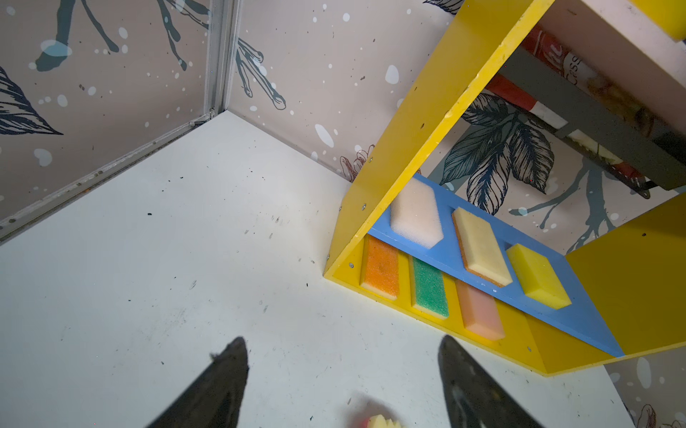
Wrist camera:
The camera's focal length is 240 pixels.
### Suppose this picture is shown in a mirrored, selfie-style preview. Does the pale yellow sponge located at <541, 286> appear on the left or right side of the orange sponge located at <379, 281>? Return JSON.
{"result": "left"}

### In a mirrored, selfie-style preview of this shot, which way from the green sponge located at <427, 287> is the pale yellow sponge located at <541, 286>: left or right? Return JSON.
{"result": "left"}

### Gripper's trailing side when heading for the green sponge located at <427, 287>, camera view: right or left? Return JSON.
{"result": "left"}

